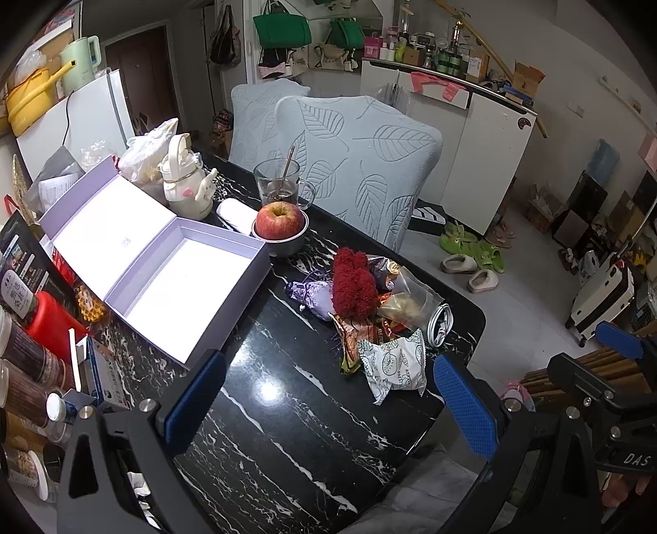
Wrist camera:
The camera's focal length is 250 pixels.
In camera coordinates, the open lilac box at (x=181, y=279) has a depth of 40 cm.
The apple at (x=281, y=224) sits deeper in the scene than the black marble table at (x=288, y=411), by 10 cm.
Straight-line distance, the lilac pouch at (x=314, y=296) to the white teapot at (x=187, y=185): 34 cm.
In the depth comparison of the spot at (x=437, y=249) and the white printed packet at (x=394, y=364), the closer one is the white printed packet at (x=394, y=364).
